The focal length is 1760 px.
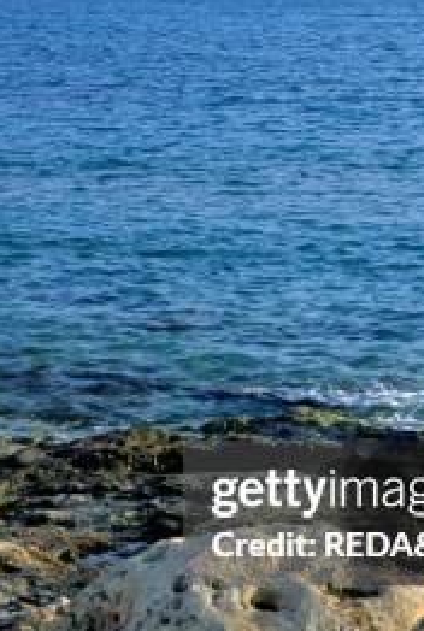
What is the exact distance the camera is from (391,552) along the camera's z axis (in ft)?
43.8

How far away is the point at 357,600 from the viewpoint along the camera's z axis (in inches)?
334

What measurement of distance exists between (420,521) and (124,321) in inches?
328

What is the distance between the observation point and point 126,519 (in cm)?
1411

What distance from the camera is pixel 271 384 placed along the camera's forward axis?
18768 millimetres

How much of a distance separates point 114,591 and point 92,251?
61.4ft

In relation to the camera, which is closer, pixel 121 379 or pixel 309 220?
pixel 121 379

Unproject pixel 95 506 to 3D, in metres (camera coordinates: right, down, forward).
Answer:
(-0.95, 1.56, 14.46)

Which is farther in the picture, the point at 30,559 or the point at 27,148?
the point at 27,148

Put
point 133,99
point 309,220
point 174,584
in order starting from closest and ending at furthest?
point 174,584, point 309,220, point 133,99

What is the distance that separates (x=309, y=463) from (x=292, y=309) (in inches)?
283

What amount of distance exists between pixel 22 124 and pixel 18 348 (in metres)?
27.4

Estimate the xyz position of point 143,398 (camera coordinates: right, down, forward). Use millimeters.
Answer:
(-702, 851, 18160)

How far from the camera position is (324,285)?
24.3m

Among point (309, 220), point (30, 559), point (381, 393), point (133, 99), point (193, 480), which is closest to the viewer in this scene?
point (30, 559)

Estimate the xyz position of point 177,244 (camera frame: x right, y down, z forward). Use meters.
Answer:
(-0.55, -1.12, 27.82)

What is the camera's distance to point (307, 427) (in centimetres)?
1675

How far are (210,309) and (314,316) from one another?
137cm

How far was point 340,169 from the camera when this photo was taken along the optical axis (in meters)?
37.6

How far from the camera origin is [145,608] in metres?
8.32

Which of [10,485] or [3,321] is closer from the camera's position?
[10,485]

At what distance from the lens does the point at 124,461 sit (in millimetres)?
15586

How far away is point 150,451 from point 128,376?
3374 millimetres
